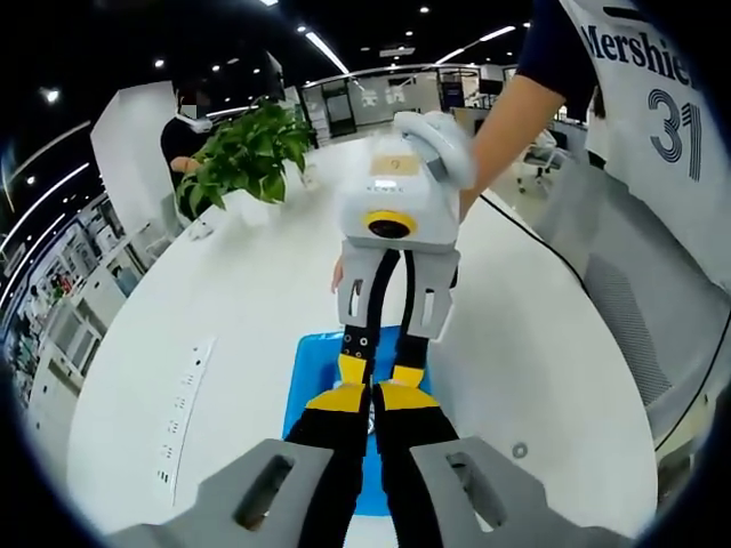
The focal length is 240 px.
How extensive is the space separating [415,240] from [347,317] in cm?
7.4

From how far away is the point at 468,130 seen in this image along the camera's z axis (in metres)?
4.084

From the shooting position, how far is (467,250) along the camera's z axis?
371 mm

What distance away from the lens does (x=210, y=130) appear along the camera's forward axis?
3.279 ft

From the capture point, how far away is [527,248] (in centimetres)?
34.6

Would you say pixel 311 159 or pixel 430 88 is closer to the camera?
pixel 311 159

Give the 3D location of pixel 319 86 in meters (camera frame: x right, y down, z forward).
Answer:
(-1.256, -4.730, 4.566)

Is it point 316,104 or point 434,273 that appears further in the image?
point 316,104

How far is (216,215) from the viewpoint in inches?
34.13

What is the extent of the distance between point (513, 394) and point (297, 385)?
210mm

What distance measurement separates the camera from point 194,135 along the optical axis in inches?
35.90

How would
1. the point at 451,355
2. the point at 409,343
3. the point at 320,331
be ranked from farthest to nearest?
the point at 320,331
the point at 451,355
the point at 409,343

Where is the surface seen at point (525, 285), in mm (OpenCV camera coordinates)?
(220, 15, 287)

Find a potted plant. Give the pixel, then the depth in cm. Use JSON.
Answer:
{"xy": [247, 155], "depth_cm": 44.9}

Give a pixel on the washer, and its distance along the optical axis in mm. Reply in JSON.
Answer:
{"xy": [521, 450], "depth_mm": 142}

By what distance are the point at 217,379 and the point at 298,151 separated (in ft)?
1.778

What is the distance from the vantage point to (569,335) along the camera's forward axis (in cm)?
21.2

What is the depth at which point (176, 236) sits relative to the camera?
5.796 ft

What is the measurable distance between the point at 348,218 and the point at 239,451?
0.871ft
